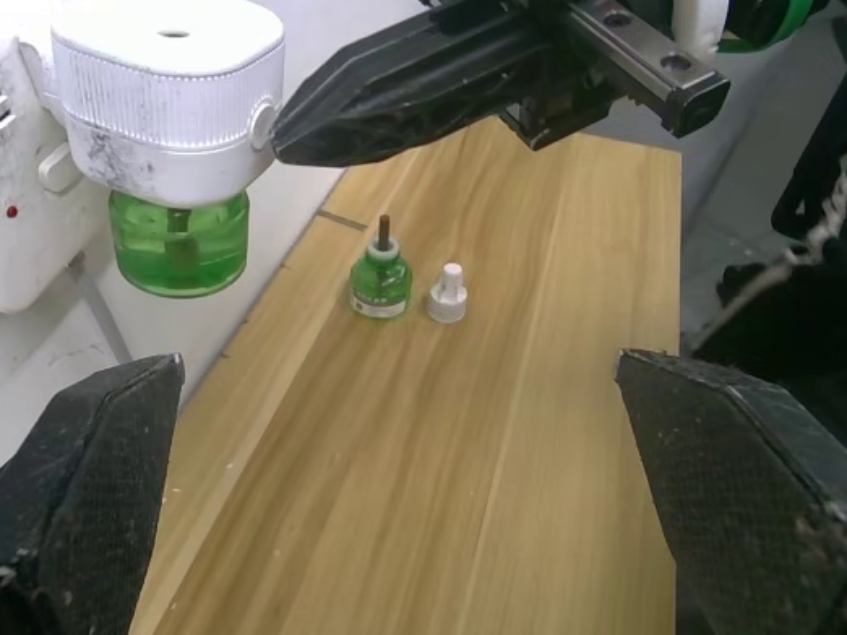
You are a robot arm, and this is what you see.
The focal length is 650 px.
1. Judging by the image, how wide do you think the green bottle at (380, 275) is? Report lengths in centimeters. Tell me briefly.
To grasp the green bottle at (380, 275), the gripper must open about 3.9 centimeters.
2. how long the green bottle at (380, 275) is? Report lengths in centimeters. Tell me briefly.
Measured end to end, the green bottle at (380, 275) is approximately 6.8 centimeters.
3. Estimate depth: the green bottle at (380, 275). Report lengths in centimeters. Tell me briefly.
Looking through the camera, the green bottle at (380, 275) is about 43.6 centimeters away.
